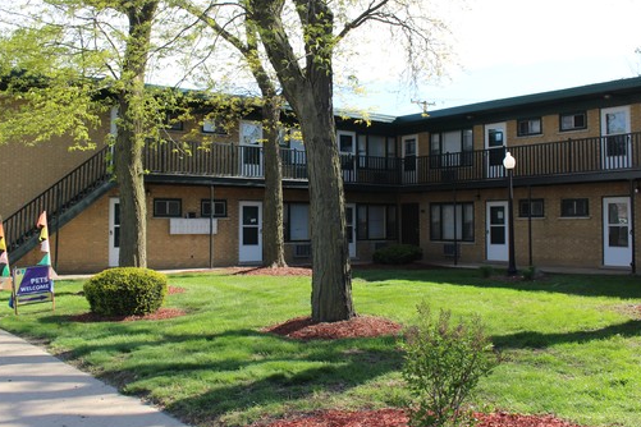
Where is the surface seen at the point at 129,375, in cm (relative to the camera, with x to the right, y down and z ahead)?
(-213, 180, 730)

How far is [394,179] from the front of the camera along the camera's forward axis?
28.3 meters

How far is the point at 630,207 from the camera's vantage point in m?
21.0

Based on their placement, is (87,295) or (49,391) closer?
(49,391)

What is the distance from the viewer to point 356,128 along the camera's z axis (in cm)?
2764

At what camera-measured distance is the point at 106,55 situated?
11630mm

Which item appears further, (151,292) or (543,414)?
(151,292)

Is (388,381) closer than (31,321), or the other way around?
(388,381)

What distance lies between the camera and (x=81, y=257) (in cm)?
2069

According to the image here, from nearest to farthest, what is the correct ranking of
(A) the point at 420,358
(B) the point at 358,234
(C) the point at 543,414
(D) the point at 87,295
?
1. (A) the point at 420,358
2. (C) the point at 543,414
3. (D) the point at 87,295
4. (B) the point at 358,234

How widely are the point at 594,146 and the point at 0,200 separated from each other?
62.3 feet

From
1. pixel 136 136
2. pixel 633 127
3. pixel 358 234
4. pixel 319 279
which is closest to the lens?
pixel 319 279

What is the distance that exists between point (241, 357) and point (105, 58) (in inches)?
262

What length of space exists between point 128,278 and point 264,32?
16.4ft

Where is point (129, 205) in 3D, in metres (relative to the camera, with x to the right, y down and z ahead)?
(-4.42, -0.20, 15.04)

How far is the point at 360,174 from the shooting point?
27441 mm

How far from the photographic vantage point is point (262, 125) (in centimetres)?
1979

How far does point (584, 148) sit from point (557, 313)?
12250 mm

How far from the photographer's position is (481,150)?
80.8ft

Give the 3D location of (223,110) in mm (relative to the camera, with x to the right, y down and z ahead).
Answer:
(-2786, -2952, 18501)

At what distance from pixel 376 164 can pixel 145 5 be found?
16840 millimetres

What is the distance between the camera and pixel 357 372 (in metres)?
7.13

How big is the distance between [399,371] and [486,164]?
18788 millimetres
